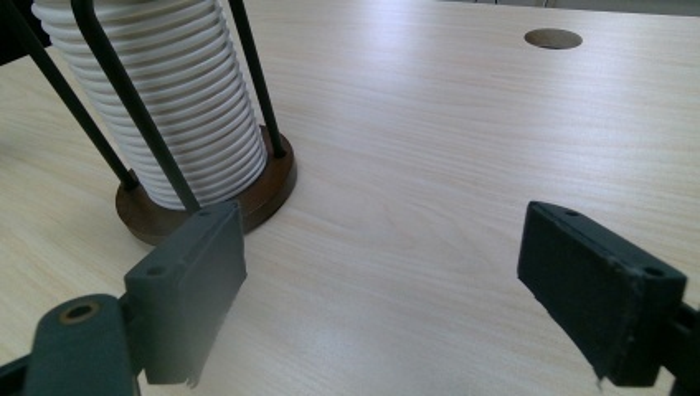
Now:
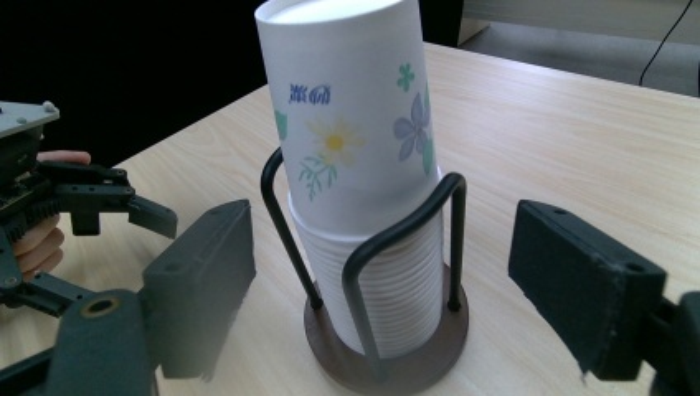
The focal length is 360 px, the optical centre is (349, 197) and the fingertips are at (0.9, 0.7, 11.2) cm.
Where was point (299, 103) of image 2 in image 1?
out of view
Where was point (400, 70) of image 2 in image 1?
out of view
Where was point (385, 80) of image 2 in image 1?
out of view
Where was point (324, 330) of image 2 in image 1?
[139, 203]
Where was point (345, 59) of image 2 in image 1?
out of view
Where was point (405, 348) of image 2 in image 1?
[226, 195]
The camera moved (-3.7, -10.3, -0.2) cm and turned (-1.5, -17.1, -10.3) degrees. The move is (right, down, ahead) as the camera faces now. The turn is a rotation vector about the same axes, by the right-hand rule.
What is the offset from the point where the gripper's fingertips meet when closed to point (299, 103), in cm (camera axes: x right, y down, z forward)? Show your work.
Match in image 1: out of view, so can't triangulate
Depth by eye ≈ 11.6 cm
Right of the camera = (x - centre x) · depth / focal length = (299 - 349) · 11.6 / 360 = -1.6 cm
Down from the camera = (y - centre y) · depth / focal length = (103 - 197) · 11.6 / 360 = -3.0 cm
Offset = (right, down, depth) - fingertips = (-1.6, -3.0, 11.6) - (0.9, 0.7, 11.2) = (-2.5, -3.7, 0.4) cm
Between the fingers? no
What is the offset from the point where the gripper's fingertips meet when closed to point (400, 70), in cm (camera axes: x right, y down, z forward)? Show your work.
Match in image 1: out of view, so can't triangulate
Depth by eye ≈ 11.2 cm
Right of the camera = (x - centre x) · depth / focal length = (400 - 349) · 11.2 / 360 = 1.6 cm
Down from the camera = (y - centre y) · depth / focal length = (70 - 197) · 11.2 / 360 = -4.0 cm
Offset = (right, down, depth) - fingertips = (1.6, -4.0, 11.2) - (0.9, 0.7, 11.2) = (0.7, -4.7, 0.0) cm
Between the fingers? no
